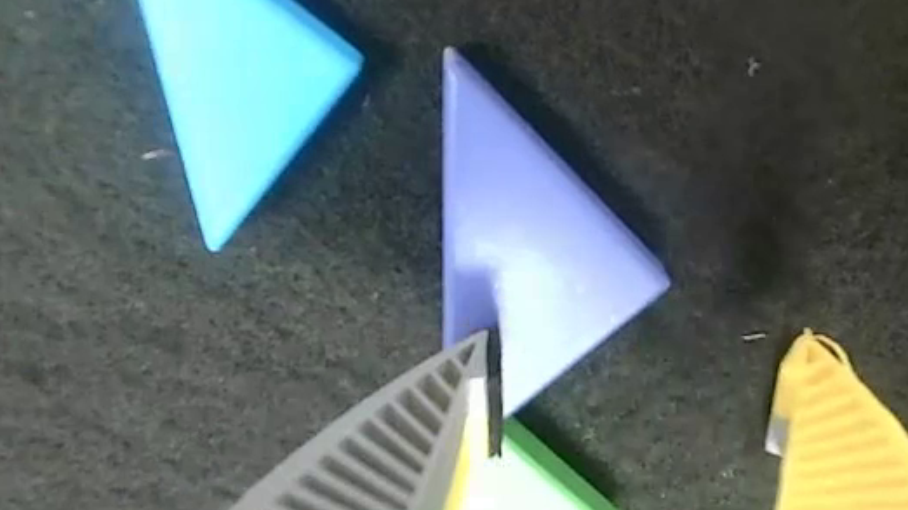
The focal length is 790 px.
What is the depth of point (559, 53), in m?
0.104
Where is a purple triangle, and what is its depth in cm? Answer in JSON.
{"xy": [527, 255], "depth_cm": 11.2}
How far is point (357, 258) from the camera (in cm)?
11.9
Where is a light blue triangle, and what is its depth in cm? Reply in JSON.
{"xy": [230, 51], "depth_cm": 9.7}
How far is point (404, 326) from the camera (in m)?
0.124
